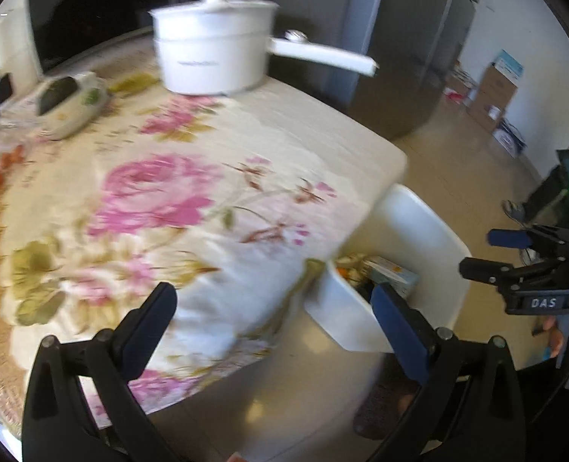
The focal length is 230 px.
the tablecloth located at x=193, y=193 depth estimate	23.9cm
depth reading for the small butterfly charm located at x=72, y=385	Can't see any small butterfly charm
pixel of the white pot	x=211, y=50
